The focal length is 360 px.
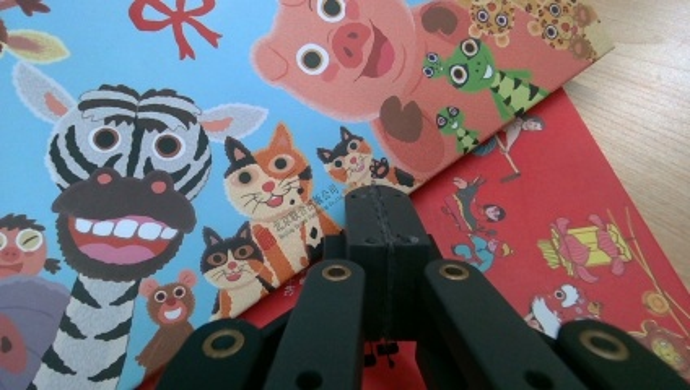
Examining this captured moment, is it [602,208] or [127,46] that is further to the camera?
[602,208]

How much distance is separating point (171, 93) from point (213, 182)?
0.077ft

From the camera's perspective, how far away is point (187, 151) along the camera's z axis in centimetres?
8.5

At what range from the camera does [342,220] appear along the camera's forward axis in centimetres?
9.5

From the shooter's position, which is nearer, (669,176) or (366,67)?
(366,67)

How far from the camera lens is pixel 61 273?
0.259 feet

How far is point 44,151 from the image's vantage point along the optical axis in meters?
0.079

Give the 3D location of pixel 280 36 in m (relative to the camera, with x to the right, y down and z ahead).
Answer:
(-0.016, -0.041, 0.091)

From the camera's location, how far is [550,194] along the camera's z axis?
4.46 inches

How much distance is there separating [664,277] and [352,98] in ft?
0.327

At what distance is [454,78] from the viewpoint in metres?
0.103

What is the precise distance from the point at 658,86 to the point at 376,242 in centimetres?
15.4

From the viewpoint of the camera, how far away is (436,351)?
6.5 centimetres

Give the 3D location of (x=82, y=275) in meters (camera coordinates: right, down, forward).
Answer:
(-0.060, 0.018, 0.080)

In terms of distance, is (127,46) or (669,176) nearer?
(127,46)

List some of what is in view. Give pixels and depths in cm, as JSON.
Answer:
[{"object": "red book", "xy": [588, 220], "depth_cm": 10.8}]

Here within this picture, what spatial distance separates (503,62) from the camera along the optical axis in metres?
0.107

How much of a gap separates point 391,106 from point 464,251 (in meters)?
0.048
